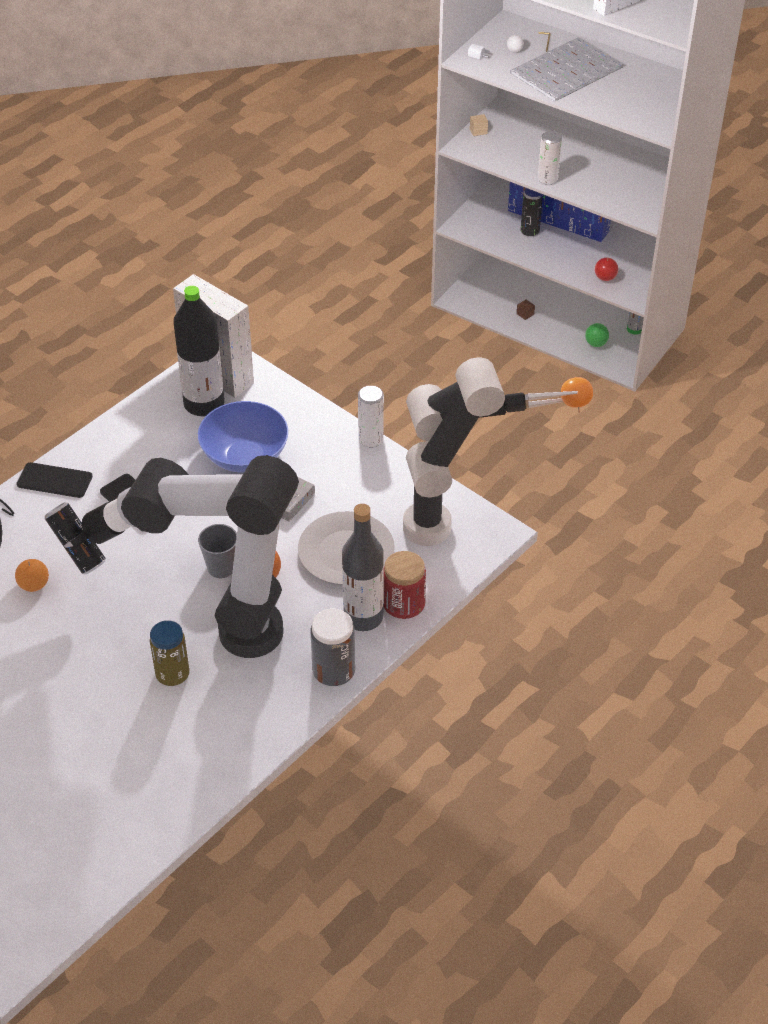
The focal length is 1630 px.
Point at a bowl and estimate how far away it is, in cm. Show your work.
Location: (242, 434)
Edges: (204, 451), (282, 416)
Apparent size = √((282 - 204)² + (451 - 416)²) = 85 px
Actual size ≈ 17.9 cm
Depth = focal length × actual size / apparent size = 1630 × 17.9 / 85 = 343.3 cm
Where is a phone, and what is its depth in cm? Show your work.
Location: (54, 480)
Edges: (21, 474), (88, 485)
Apparent size = √((88 - 21)² + (485 - 474)²) = 68 px
Actual size ≈ 14.3 cm
Depth = focal length × actual size / apparent size = 1630 × 14.3 / 68 = 342.8 cm
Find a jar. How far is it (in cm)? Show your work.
Location: (333, 647)
Edges: (311, 647), (354, 647)
Apparent size = 354 - 311 = 43 px
Actual size ≈ 7.7 cm
Depth = focal length × actual size / apparent size = 1630 × 7.7 / 43 = 291.9 cm
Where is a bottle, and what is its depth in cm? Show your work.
Location: (198, 354)
Edges: (177, 353), (218, 348)
Apparent size = √((218 - 177)² + (353 - 348)²) = 41 px
Actual size ≈ 8.6 cm
Depth = focal length × actual size / apparent size = 1630 × 8.6 / 41 = 341.9 cm
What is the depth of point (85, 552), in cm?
303.8
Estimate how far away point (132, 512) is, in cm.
288.8
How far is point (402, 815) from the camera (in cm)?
358.0
